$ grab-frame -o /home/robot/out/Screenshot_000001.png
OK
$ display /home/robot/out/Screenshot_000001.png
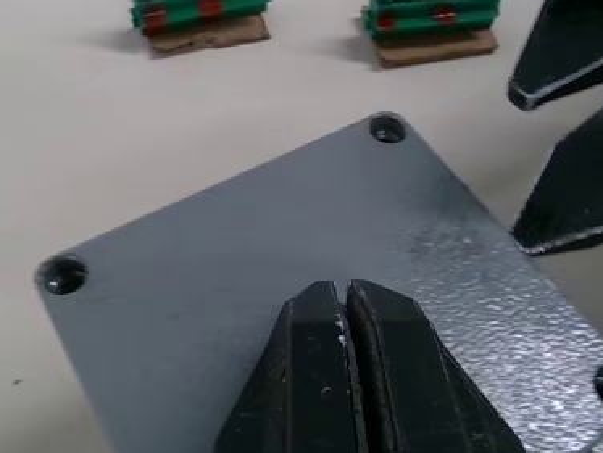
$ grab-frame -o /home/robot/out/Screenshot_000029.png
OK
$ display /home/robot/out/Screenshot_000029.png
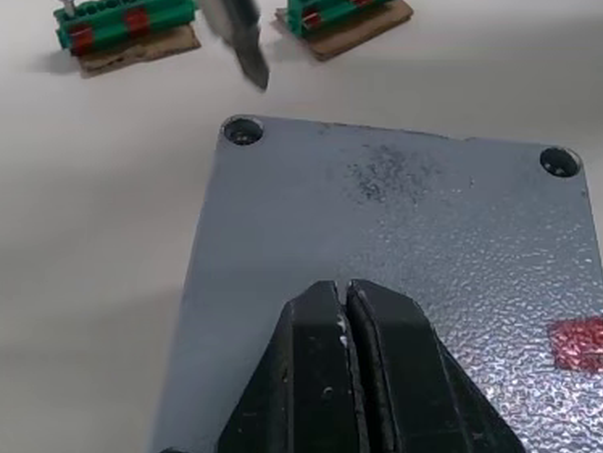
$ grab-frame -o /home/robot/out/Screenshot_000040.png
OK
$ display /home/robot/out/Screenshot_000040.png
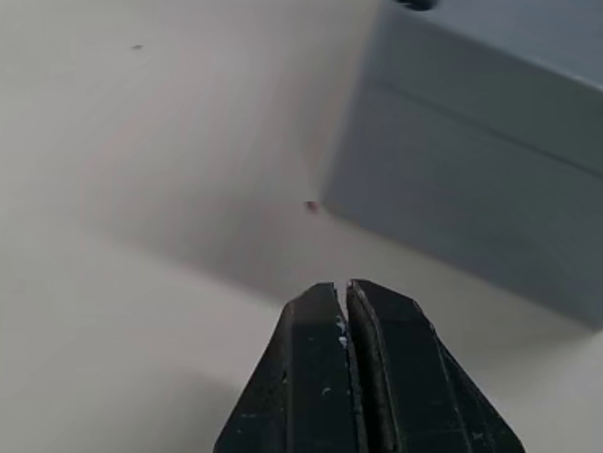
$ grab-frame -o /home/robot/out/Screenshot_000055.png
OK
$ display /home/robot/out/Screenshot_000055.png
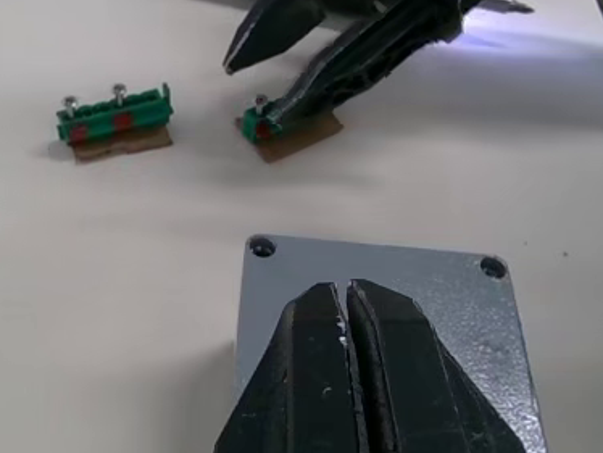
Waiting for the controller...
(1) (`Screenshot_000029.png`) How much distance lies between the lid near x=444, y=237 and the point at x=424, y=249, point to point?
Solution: 0.4 centimetres
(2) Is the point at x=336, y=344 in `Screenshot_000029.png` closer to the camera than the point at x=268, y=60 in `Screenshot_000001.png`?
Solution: yep
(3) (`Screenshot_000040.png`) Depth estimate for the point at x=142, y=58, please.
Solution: 15.8 centimetres
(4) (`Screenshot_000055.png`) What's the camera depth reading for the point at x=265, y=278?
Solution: 15.9 centimetres
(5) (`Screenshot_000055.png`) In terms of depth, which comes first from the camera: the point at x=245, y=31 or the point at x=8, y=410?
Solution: the point at x=8, y=410
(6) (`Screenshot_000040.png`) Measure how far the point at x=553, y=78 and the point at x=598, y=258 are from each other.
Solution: 4.3 centimetres
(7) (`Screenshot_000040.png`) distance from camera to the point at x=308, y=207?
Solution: 14.3 centimetres
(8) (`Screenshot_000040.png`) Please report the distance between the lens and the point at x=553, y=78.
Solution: 9.7 centimetres
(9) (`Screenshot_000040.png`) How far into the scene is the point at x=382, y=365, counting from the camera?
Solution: 6.9 centimetres
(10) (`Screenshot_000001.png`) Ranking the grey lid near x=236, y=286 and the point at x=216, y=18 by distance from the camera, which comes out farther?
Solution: the point at x=216, y=18
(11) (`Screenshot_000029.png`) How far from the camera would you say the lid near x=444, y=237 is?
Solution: 11.3 centimetres
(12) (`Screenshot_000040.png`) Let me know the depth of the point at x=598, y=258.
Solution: 12.3 centimetres
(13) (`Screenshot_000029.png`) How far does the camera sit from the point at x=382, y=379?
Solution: 7.4 centimetres
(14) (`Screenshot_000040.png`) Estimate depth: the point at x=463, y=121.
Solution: 10.8 centimetres
